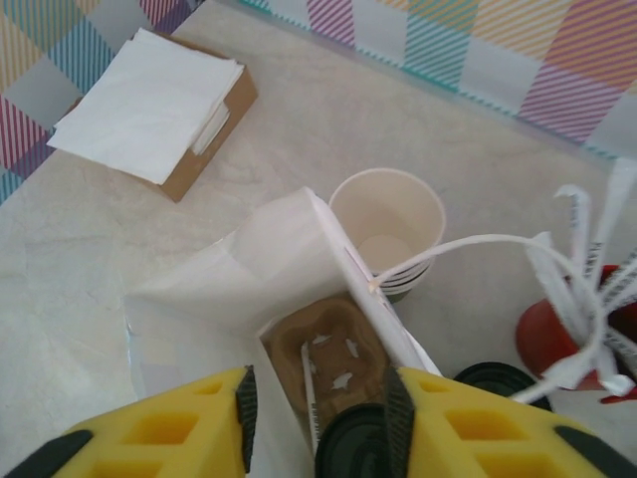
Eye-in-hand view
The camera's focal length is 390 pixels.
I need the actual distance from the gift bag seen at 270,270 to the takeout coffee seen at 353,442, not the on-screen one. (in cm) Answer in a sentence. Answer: The gift bag seen at 270,270 and the takeout coffee seen at 353,442 sit about 14 centimetres from each other.
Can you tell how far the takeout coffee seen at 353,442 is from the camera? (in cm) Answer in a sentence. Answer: The estimated depth of the takeout coffee seen at 353,442 from the camera is 29 centimetres.
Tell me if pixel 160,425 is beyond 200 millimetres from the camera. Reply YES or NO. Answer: NO.
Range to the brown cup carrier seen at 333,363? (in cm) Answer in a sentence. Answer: The brown cup carrier seen at 333,363 has a depth from the camera of 43 centimetres.
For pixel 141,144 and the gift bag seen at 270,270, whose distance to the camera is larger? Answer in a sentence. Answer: Of pixel 141,144 and the gift bag seen at 270,270, the one sitting further away is pixel 141,144.
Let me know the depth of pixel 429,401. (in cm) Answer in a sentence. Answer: In this image, the depth of pixel 429,401 is roughly 7 centimetres.
